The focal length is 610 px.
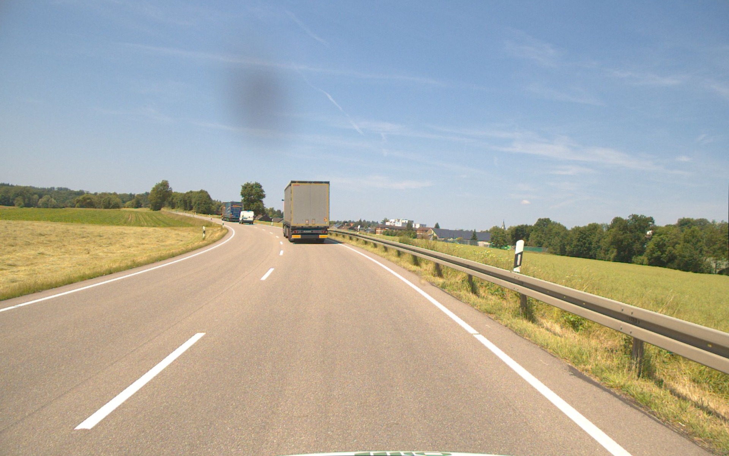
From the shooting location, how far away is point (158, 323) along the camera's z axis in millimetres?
9493

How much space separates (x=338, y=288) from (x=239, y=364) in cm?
774

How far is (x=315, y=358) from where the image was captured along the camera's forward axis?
6939mm

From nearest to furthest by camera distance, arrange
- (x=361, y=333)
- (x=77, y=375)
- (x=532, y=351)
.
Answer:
(x=77, y=375) < (x=532, y=351) < (x=361, y=333)

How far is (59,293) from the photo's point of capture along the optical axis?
13.3 metres

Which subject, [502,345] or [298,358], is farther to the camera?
[502,345]

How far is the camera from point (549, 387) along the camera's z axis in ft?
19.0

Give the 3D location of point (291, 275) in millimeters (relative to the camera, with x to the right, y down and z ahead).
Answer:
(-2291, 1409, 17851)

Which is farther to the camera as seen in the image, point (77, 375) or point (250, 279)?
point (250, 279)

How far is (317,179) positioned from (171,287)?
83.1 feet

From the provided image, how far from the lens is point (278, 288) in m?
14.4

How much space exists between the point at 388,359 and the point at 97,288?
998cm

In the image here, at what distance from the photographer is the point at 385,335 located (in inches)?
332

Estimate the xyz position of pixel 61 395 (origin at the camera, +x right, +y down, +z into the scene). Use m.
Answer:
(-2.77, 1.46, 5.49)

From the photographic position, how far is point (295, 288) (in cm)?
1438

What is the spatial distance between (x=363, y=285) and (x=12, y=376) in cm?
957

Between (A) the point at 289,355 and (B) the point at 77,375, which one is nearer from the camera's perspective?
(B) the point at 77,375

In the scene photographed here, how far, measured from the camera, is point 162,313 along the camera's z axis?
34.5 feet

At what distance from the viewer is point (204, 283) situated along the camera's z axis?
1554 centimetres

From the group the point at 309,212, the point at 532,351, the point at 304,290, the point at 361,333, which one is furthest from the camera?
the point at 309,212

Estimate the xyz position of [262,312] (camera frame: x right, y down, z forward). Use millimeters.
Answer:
(-1842, 1440, 10493)

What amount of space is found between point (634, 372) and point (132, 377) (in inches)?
200

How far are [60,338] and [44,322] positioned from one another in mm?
1668
